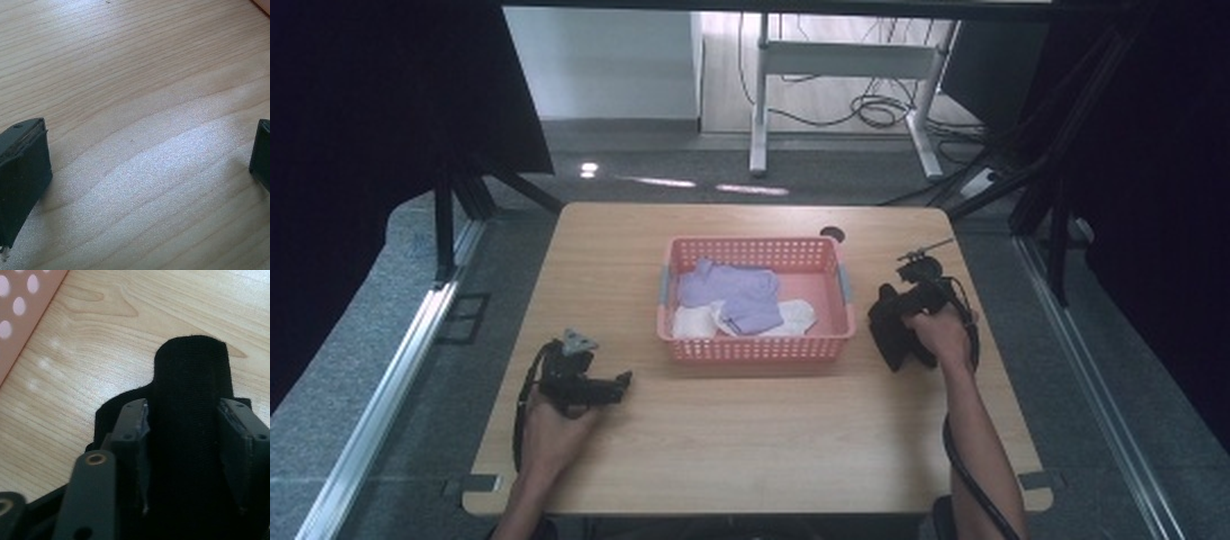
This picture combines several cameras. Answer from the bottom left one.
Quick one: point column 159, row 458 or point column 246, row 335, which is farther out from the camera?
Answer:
point column 246, row 335
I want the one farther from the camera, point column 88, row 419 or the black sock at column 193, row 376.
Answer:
point column 88, row 419
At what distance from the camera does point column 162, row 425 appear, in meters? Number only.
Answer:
0.098
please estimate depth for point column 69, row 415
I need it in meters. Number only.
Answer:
0.145
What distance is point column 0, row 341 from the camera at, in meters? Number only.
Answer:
0.135
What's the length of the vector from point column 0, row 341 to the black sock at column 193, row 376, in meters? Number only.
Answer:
0.102
